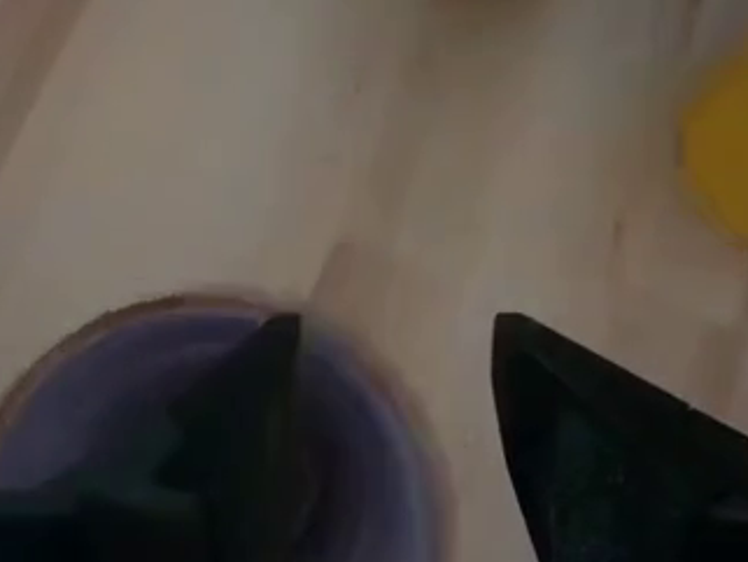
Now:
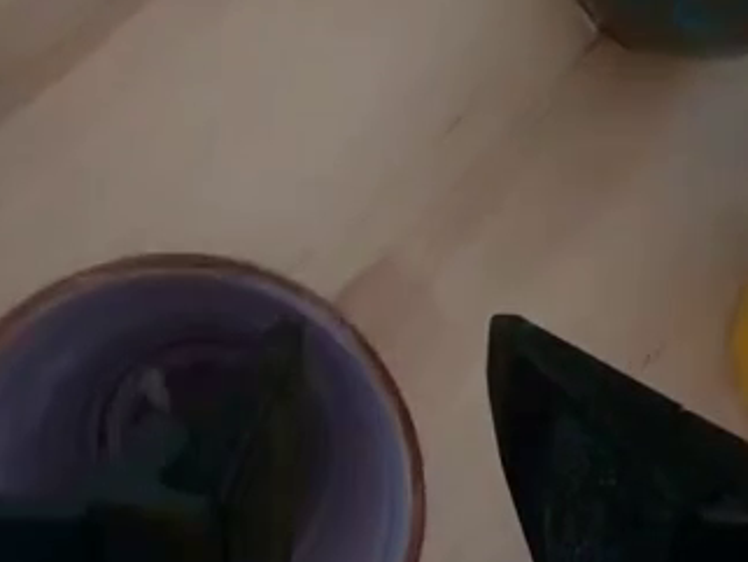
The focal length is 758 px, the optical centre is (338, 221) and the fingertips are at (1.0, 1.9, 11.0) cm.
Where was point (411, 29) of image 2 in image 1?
[278, 26]
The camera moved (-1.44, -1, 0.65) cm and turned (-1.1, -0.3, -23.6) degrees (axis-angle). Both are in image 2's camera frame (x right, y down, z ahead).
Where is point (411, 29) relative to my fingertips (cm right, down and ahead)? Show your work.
In image 1: (278, 26)
Lens distortion: small
With the camera's turn undone = (278, 26) rotated by (1.1, 0.3, 23.6) degrees = (368, 4)
Disparity in x = 368 − 411 = -43 px
Pixels from centre = 368 − 338 = 30 px
Depth = (focal length × move right − pixels from centre × move ahead) ÷ disparity = (758 × (-1.44) − 30 × 0.65) ÷ (-43) = (-1091.52 − 19.5) ÷ (-43) = -1111.02 ÷ (-43) = 25.8 cm
Right of the camera = (x − centre x) × depth ÷ focal length = (411 − 338) × 25.8 ÷ 758 = 2.5 cm
Down from the camera = (y − centre y) × depth ÷ focal length = (29 − 221) × 25.8 ÷ 758 = -6.5 cm
From the fingertips = (right, down, depth) − fingertips = (2.5, -6.5, 25.8) − (1.0, 1.9, 11.0) = (1.5, -8.4, 14.8) cm
Between the fingers? no
